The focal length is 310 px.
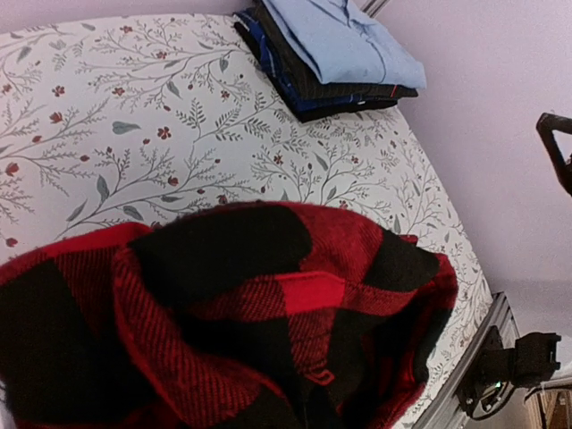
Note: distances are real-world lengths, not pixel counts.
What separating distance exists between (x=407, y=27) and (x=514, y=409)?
0.907 m

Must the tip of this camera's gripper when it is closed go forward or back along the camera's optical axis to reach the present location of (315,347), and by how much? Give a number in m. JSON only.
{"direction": "back", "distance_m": 0.028}

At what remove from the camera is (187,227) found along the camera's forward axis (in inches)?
2.37

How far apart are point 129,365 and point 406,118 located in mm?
718

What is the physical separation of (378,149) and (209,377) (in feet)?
1.629

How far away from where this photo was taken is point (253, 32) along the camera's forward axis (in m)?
0.410

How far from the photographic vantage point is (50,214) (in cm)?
22.4

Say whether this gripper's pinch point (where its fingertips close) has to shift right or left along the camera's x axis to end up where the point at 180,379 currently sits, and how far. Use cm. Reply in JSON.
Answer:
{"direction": "left", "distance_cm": 1.8}

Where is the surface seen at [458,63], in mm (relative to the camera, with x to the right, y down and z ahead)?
(364, -303, 510)

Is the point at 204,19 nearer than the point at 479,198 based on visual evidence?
Yes

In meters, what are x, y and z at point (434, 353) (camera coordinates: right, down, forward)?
(0.228, 0.215, 0.385)

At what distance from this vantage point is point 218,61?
0.396 metres

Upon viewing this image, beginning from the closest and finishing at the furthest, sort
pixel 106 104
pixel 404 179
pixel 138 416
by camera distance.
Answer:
pixel 138 416, pixel 106 104, pixel 404 179

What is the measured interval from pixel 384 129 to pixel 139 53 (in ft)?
1.414

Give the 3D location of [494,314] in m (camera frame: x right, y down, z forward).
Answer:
(0.443, 0.217, 0.508)

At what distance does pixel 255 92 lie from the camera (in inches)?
15.94

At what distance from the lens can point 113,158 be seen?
0.274m

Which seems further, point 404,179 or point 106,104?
point 404,179

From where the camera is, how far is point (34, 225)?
0.697ft

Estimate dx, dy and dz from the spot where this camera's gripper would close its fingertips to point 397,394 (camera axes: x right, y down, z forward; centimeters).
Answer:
(4.4, 2.0, 0.5)

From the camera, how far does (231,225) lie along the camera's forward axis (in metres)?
0.063

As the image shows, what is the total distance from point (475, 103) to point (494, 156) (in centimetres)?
11.6

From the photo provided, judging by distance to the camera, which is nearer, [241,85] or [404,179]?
[241,85]

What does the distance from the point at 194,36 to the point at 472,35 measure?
528 mm

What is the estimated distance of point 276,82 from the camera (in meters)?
0.431

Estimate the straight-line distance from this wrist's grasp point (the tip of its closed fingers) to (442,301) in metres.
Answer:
0.076

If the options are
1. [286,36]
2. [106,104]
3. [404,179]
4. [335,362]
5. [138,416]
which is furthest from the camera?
[404,179]
